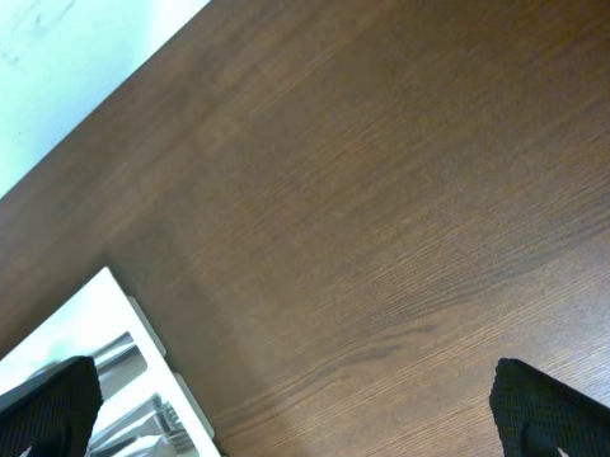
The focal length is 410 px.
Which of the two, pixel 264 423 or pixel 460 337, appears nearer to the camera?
pixel 460 337

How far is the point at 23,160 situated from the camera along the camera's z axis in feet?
1.665

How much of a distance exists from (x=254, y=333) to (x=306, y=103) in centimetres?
24.4

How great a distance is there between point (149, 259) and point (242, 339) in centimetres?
14.4

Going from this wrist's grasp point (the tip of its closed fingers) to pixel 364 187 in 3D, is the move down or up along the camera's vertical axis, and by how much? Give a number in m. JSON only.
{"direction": "up", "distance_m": 0.075}

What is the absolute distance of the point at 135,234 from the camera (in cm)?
47.7

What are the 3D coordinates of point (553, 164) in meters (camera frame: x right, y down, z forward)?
(0.212, -0.055, 0.357)

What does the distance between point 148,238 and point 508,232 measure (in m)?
0.376

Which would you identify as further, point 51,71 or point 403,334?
point 51,71

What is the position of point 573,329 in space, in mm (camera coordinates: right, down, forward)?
(224, 84, 349)

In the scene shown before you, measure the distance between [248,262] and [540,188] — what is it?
0.925ft

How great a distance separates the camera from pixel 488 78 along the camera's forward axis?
37.4 centimetres

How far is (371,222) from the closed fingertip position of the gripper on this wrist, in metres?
0.315

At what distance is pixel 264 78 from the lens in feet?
1.431

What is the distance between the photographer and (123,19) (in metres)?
0.415

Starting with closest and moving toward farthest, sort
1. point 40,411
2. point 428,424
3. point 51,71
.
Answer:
point 40,411, point 428,424, point 51,71

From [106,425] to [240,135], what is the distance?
37.2cm

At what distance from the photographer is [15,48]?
0.375 m

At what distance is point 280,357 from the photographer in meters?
0.422

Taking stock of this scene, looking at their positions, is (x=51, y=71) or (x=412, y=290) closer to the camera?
(x=412, y=290)

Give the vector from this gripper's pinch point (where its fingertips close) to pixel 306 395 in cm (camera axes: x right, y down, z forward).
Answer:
(0.5, 13.3, 31.8)

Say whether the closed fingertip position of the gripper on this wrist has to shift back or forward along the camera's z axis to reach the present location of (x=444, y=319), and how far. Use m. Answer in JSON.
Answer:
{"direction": "forward", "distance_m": 0.284}

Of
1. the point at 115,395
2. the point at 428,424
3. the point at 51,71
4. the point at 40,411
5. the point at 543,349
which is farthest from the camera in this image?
the point at 115,395

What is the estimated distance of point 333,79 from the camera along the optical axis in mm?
415

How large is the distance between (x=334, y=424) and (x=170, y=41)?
455 mm

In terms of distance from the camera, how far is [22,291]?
0.525 meters

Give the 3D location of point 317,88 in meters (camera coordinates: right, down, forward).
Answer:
(0.012, -0.143, 0.420)
